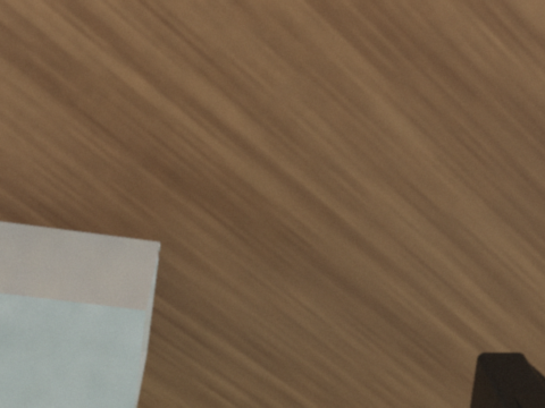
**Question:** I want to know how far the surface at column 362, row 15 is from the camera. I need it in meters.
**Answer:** Approx. 0.131 meters.

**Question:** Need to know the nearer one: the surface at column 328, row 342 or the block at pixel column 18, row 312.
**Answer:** The block at pixel column 18, row 312.

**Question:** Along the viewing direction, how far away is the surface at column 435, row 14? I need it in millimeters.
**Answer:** Approx. 132 millimeters.

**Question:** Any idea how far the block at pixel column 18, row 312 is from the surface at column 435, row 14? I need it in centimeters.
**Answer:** Approx. 9.8 centimeters.

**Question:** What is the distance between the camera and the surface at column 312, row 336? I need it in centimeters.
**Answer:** Approx. 15.9 centimeters.

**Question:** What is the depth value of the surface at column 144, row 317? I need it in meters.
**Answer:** Approx. 0.121 meters.

